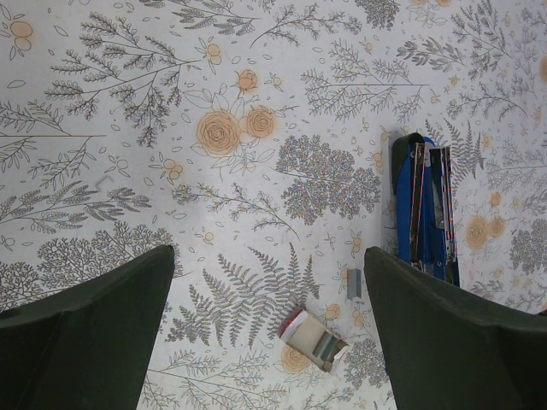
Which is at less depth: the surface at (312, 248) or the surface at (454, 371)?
The surface at (454, 371)
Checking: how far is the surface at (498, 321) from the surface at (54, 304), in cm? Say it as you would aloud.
Ten centimetres
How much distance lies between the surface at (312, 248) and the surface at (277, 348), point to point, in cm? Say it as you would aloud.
Eleven centimetres
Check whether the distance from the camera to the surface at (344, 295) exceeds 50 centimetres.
No
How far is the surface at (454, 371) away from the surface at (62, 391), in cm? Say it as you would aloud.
Nine centimetres
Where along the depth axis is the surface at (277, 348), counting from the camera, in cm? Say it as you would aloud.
Thirty-four centimetres
